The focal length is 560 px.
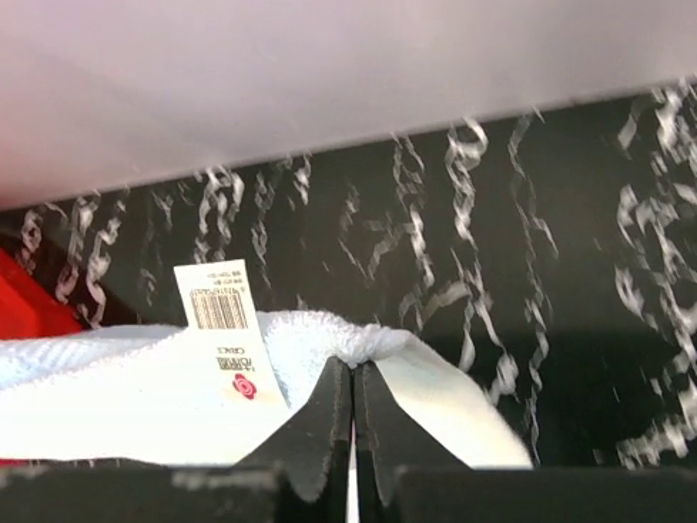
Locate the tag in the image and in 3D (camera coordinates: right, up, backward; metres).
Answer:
(223, 329), at (-0.037, -0.021, -0.166)

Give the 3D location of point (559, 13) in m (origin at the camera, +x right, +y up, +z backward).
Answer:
(0.116, 0.136, -0.312)

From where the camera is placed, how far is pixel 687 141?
1.135 feet

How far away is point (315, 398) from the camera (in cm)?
11.2

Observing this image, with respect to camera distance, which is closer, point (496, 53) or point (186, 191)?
point (496, 53)

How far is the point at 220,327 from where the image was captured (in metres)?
0.166

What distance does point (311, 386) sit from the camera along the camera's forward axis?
0.517ft

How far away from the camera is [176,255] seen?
491 millimetres

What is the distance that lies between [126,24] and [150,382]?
0.785ft

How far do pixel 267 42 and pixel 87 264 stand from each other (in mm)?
304

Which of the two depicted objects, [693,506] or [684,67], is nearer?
[693,506]

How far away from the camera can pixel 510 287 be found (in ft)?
1.192

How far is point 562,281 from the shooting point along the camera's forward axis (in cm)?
35.1

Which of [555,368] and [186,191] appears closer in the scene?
[555,368]

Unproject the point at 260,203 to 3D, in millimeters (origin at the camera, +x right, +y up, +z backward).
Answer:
(-73, 48, -470)

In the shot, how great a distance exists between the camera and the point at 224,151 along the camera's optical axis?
47.8 cm

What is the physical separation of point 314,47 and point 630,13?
18.0 centimetres

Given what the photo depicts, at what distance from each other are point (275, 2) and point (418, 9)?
0.078 meters
